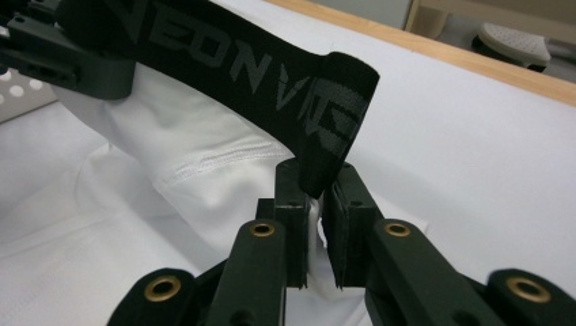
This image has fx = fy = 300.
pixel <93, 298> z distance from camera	156 mm.
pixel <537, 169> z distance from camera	222 mm.
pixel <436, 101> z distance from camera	280 mm.
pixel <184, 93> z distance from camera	109 mm.
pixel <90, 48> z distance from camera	97 mm.
